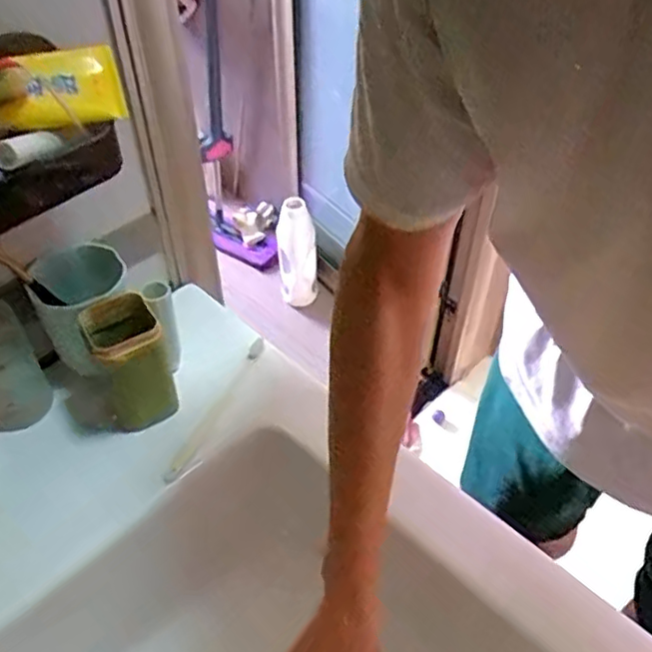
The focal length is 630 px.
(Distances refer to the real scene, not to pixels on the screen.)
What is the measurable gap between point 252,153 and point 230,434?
4.225 ft

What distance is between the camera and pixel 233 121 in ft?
5.300

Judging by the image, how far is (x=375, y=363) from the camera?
1.390 feet

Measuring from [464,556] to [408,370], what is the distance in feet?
1.240

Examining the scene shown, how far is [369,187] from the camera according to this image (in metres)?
0.355

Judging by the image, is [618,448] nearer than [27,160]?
No

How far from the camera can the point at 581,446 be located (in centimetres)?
49.8

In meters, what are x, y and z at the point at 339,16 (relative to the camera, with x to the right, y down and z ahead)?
(0.029, -0.647, 1.326)

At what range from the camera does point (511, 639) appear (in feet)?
2.239

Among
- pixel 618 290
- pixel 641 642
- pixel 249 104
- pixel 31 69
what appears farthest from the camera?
pixel 249 104

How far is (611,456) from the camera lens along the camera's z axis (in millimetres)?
480

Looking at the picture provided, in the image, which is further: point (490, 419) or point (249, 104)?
point (249, 104)

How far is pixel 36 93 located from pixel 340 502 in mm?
325

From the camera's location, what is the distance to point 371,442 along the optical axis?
16.87 inches

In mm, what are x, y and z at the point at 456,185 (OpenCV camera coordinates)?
(66, -71, 321)

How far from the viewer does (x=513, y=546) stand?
2.373ft

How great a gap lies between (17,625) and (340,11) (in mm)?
1248

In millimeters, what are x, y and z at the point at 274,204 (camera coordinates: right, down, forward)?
(-151, -355, 1848)

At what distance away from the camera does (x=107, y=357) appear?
48.1cm

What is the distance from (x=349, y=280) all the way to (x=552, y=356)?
0.184 meters

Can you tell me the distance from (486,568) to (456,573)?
0.114 ft

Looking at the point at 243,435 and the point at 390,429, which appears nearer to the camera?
the point at 390,429

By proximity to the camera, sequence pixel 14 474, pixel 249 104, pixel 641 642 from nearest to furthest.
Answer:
1. pixel 14 474
2. pixel 641 642
3. pixel 249 104
